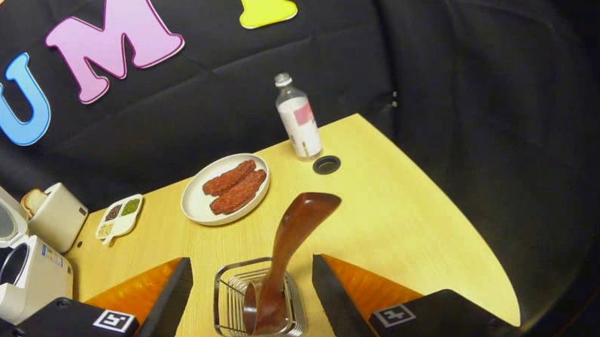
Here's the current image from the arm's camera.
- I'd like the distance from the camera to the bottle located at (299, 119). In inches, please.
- 16.0 in
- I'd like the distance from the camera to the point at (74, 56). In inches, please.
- 13.8 in
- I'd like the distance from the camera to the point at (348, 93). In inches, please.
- 27.0 in
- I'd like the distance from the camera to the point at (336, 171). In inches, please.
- 16.5 in
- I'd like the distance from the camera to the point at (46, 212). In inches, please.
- 14.5 in
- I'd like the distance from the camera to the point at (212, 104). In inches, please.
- 22.8 in
